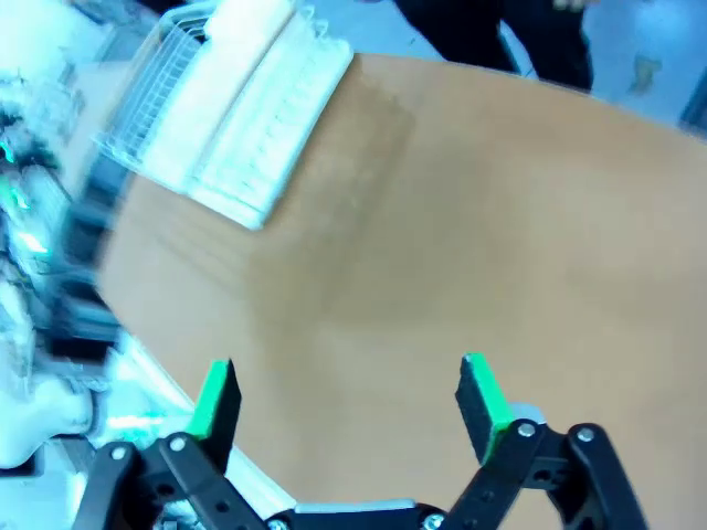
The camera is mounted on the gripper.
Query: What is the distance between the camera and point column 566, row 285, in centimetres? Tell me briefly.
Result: 35.4 centimetres, roughly.
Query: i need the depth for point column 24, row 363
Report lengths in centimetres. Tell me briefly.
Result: Somewhere near 136.7 centimetres.
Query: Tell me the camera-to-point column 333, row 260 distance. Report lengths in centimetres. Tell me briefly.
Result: It's 49.2 centimetres away.
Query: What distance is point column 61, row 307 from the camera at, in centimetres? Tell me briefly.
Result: About 160.4 centimetres.
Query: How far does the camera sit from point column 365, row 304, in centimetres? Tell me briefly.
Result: Close to 45.8 centimetres.
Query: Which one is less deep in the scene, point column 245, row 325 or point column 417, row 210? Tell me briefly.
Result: Point column 417, row 210 is nearer the lens.
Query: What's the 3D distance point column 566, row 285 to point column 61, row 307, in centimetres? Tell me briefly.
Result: It's about 207.8 centimetres.
